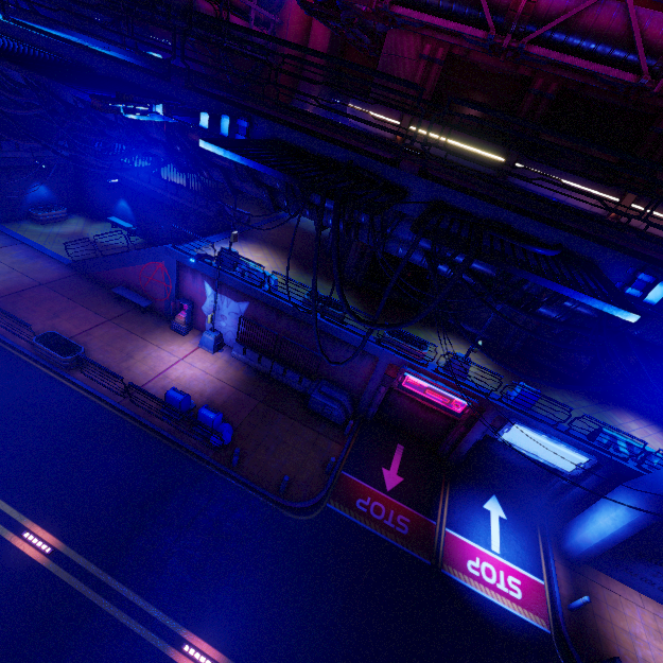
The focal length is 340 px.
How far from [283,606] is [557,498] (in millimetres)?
13543

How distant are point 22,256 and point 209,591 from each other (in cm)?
2307

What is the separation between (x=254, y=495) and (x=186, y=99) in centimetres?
1331

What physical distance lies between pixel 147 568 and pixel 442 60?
22.9 m

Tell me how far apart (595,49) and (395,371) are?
45.2ft

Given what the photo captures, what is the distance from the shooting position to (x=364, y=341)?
18.1 ft

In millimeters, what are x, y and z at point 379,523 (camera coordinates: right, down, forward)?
(2014, 8085, 14259)

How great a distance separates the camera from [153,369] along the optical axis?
1727 centimetres

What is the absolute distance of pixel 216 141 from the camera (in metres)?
5.31

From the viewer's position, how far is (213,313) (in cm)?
1854

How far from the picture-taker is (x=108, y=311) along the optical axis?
19780 mm

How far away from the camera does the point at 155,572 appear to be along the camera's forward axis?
433 inches

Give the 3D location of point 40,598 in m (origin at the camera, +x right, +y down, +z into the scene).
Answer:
(-8.35, 7.69, 9.81)

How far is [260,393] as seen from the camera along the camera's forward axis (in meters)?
18.0

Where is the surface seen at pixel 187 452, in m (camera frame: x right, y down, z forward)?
(-6.13, 5.15, 14.48)

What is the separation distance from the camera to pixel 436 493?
1616cm

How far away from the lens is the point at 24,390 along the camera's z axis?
14.7 m

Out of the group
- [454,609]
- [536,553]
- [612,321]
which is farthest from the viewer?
[536,553]

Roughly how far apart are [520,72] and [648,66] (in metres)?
4.80

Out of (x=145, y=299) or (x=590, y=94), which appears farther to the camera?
(x=145, y=299)

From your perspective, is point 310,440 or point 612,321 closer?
point 612,321

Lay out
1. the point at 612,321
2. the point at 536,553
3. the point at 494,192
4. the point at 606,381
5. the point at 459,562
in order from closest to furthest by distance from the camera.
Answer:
the point at 612,321 < the point at 494,192 < the point at 459,562 < the point at 536,553 < the point at 606,381

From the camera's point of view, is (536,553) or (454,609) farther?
(536,553)
